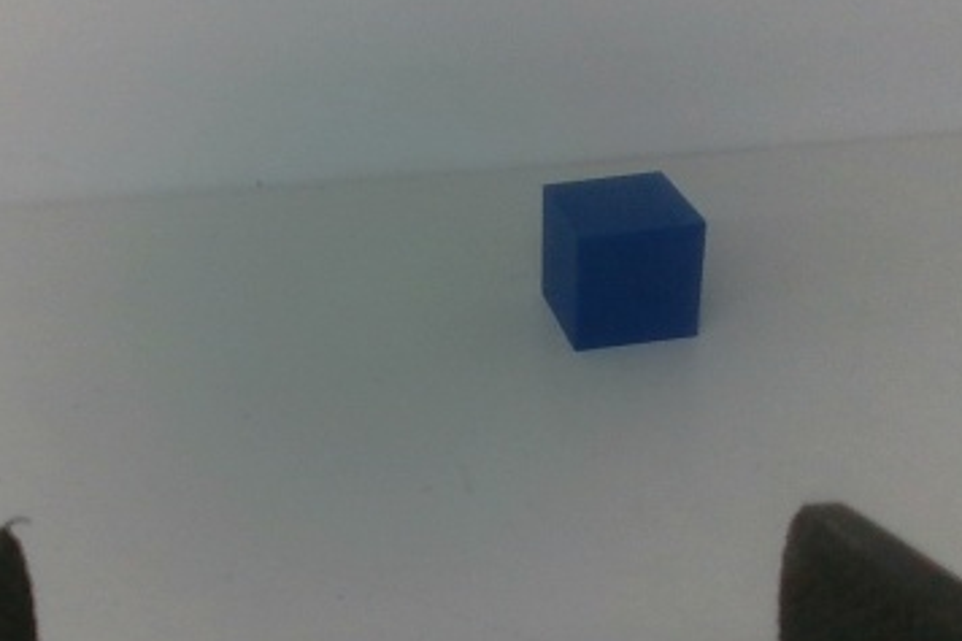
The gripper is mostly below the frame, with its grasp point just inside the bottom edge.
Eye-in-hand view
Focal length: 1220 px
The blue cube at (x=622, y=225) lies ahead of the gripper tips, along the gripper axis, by 33.3 cm.
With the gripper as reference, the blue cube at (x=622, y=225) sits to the right.
